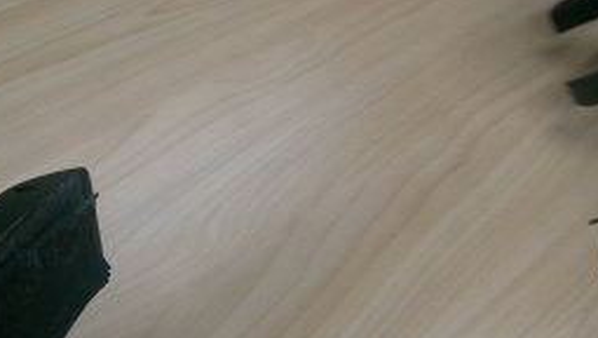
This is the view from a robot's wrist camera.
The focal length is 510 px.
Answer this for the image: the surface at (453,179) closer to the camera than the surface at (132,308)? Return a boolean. False
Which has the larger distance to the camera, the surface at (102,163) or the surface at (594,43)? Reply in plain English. Probably the surface at (594,43).
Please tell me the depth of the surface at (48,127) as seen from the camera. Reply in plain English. I'd estimate 0.267 m.
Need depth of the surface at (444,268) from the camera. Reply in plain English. Roughly 0.272 m.
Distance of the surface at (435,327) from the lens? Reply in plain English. Estimated at 0.255 m.
